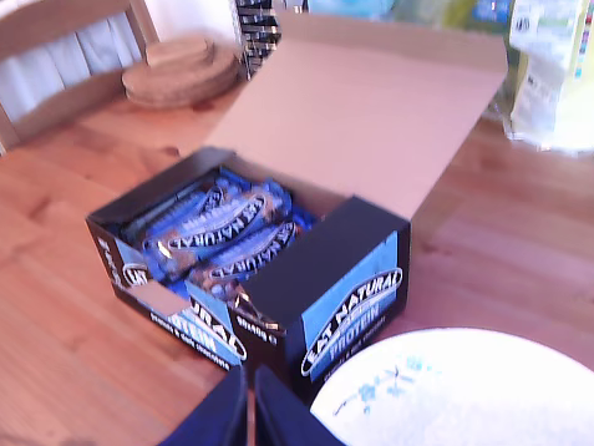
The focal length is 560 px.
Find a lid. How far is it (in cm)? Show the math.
Position in the image: (361, 109)
Edge pixels: (326, 187), (387, 22)
Apparent span = √((387 - 326)² + (187 - 22)²) = 176 px
Actual span ≈ 15.3 cm
Depth = focal length × actual span / apparent span = 560 × 15.3 / 176 = 48.7 cm
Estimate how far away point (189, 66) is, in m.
0.908
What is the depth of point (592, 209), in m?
0.514
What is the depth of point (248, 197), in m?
0.471
